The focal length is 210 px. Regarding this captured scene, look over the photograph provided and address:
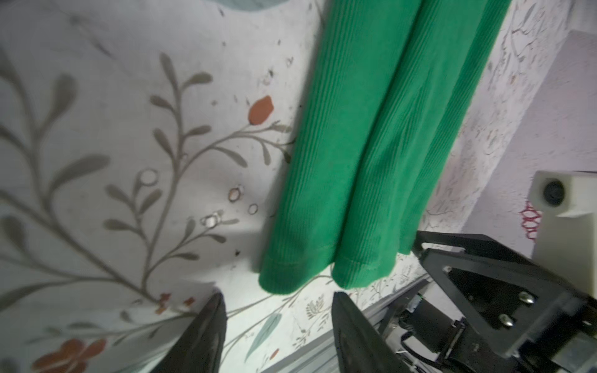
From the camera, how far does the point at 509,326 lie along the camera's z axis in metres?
0.15

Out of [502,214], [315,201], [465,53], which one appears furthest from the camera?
[502,214]

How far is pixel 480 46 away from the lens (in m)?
0.13

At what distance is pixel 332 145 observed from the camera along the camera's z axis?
9.2 centimetres

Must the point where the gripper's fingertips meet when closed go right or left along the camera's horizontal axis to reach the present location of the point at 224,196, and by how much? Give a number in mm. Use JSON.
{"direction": "left", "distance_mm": 20}

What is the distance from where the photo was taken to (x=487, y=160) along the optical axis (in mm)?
392

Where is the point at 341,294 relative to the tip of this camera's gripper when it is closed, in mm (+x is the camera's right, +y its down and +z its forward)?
(26, -8, -7)

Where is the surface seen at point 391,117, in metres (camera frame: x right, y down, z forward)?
(0.054, -0.031, 0.102)

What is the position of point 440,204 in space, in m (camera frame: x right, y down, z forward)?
(0.226, 0.026, 0.294)

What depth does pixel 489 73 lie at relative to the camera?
21.6 cm

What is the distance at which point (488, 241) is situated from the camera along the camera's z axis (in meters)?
0.20

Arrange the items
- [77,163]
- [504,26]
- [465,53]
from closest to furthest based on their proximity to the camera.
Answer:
[77,163], [465,53], [504,26]

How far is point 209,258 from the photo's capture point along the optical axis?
8.4 cm

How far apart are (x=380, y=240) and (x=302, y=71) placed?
0.09 meters

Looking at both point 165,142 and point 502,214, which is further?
point 502,214

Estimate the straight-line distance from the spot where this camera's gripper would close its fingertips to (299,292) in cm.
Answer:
4.9

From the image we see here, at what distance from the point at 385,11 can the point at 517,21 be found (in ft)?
0.81

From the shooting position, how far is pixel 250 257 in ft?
0.32

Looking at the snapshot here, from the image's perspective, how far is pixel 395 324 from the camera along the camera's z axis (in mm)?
362

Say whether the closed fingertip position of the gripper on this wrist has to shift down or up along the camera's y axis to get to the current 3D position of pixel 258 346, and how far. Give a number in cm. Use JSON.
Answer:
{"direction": "down", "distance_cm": 4.5}

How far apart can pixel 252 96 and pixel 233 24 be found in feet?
0.06

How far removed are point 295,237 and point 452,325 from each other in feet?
1.35

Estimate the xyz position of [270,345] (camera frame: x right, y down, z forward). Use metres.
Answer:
(-0.007, 0.102, 0.141)

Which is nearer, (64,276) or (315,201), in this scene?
(64,276)

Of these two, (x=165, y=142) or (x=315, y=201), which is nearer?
(x=165, y=142)

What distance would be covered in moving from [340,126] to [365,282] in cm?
8.7

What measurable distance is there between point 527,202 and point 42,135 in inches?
31.12
